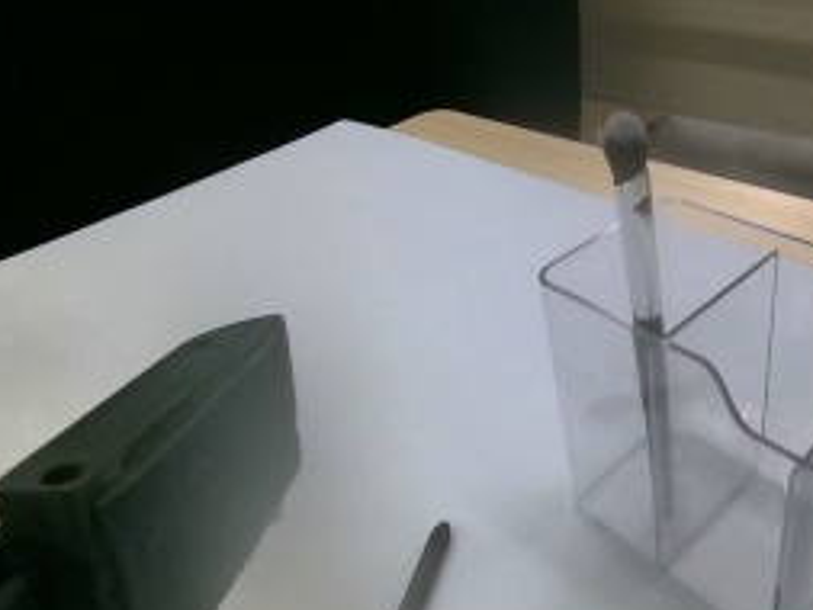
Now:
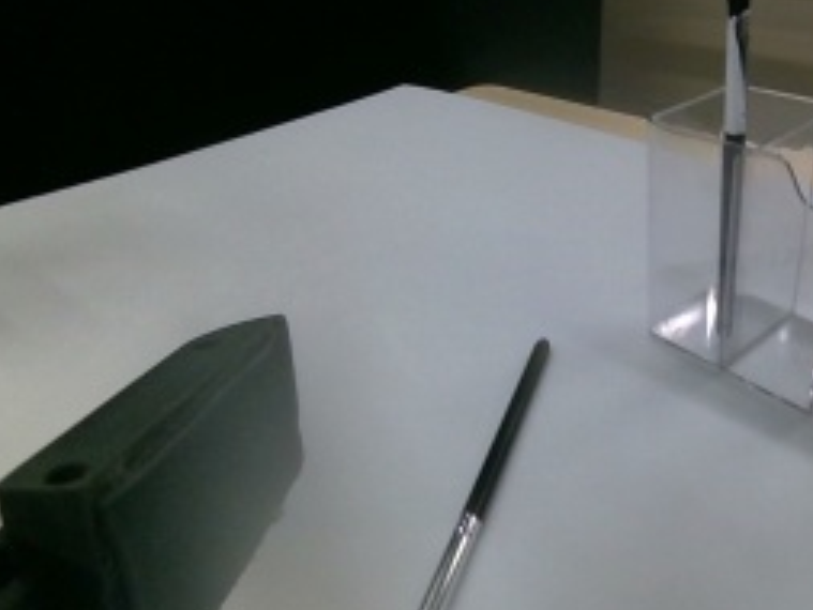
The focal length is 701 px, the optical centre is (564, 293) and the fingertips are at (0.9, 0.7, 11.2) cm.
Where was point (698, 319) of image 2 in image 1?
[632, 494]
